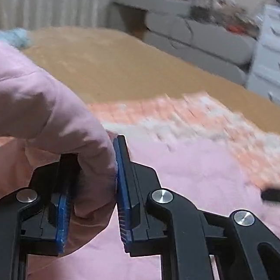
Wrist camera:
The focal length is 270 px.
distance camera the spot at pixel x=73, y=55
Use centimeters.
about 108 centimetres

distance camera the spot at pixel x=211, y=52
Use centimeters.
about 181 centimetres

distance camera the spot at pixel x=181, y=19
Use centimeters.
about 198 centimetres

